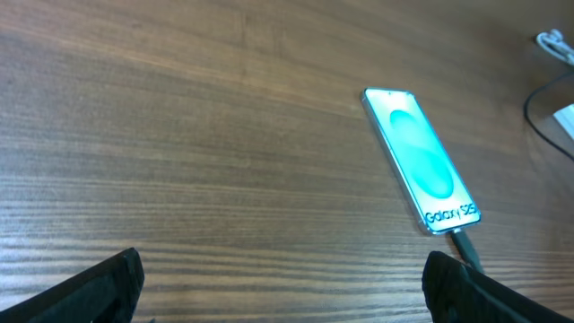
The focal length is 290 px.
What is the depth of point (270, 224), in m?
0.180
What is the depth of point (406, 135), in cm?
26.9
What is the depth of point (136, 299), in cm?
9.2
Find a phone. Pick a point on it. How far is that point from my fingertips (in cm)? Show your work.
Where the fingertips would meet: pixel (284, 265), depth ≈ 9.5 cm
Phone: pixel (441, 202), depth ≈ 24.1 cm
Forward = object depth - fingertip depth = 24.1 - 9.5 = 14.6 cm
Right of the fingertips ≈ 13.0 cm
Down from the fingertips ≈ 0.0 cm
Total distance = sqrt(forward^2 + right^2 + down^2) = sqrt(14.6^2 + 13.0^2 + 0.0^2) = 19.5 cm
